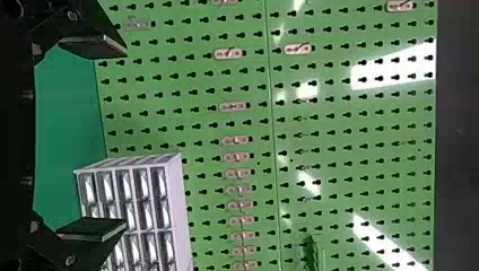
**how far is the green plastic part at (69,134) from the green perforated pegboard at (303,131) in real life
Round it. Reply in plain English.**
Around 0.61 m.

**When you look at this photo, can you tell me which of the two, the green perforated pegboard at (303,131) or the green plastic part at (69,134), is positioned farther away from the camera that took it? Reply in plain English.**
That would be the green perforated pegboard.

